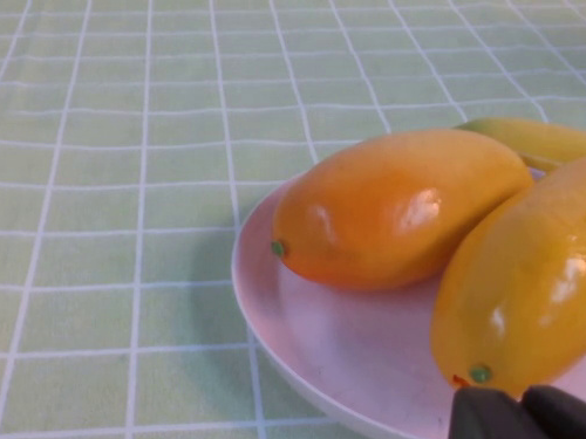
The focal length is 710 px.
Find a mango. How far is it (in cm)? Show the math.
Pixel: (375, 219)
Opposite edges: (279, 257), (520, 158)
Size in the image = √((520 − 279)² + (257 − 158)²) = 261 px
Real size ≈ 11.1 cm
Distance = focal length × real size / size in the image = 710 × 11.1 / 261 = 30.2 cm
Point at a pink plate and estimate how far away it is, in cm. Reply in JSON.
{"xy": [352, 351], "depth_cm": 29.1}
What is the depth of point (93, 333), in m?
0.30
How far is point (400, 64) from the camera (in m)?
0.49
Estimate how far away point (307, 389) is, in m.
0.26
